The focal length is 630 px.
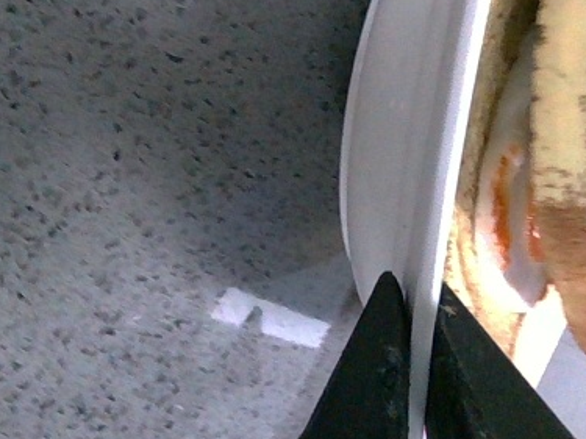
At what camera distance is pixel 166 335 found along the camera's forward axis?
153mm

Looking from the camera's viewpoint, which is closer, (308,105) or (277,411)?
(308,105)

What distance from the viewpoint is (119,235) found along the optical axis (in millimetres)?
132

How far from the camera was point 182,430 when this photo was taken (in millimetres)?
171

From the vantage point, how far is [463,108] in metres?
0.076

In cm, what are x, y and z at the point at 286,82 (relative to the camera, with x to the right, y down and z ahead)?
(-0.1, -3.3, 15.1)

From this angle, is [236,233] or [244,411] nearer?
[236,233]

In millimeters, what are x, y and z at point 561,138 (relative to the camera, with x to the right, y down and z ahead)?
(49, -15, 110)

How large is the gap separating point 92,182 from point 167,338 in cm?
4.9

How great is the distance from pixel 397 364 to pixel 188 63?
7.8 centimetres

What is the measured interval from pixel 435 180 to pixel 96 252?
0.253 ft

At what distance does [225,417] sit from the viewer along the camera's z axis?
0.601 ft

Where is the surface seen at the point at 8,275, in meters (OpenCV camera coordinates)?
(-0.051, 0.010, 0.118)

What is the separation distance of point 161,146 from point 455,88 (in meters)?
0.072

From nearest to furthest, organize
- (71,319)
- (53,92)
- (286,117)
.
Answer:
(53,92), (71,319), (286,117)

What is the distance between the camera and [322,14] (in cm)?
15.1

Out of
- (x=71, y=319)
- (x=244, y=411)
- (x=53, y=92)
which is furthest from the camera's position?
(x=244, y=411)

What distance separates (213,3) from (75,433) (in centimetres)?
9.8

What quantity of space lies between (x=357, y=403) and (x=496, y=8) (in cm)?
8.2

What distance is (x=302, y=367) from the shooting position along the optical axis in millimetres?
203

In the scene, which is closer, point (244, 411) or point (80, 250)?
point (80, 250)

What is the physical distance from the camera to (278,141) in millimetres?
156

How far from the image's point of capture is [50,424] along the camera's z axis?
138mm
